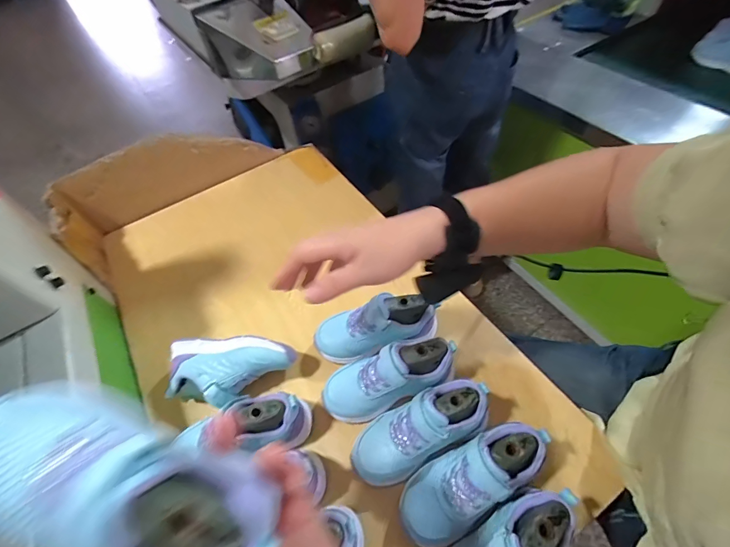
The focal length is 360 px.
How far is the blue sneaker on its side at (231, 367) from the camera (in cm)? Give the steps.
Edge pixels: (171, 364), (297, 357)
True size across the view ≈ 16.7 cm
Size in the image = √((297 − 171)² + (364 − 357)²) = 126 px
Depth = focal length × true size ÷ size in the image = 360 × 16.7 ÷ 126 = 47.7 cm
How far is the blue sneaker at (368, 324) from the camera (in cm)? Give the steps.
Edge pixels: (314, 344), (434, 305)
True size across the view ≈ 16.9 cm
Size in the image = √((434 − 314)² + (344 − 305)²) = 126 px
Depth = focal length × true size ÷ size in the image = 360 × 16.9 ÷ 126 = 48.3 cm
